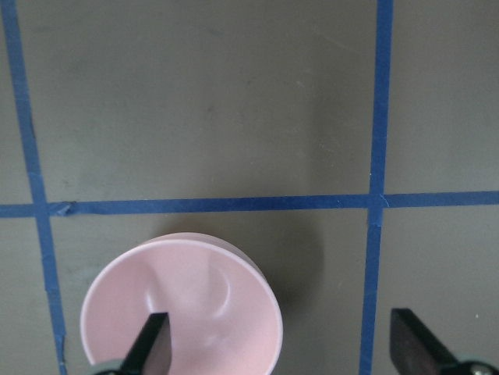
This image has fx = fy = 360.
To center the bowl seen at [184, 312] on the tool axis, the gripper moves 6.3 cm left and 4.5 cm down.
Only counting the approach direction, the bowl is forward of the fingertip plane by 10.4 cm.
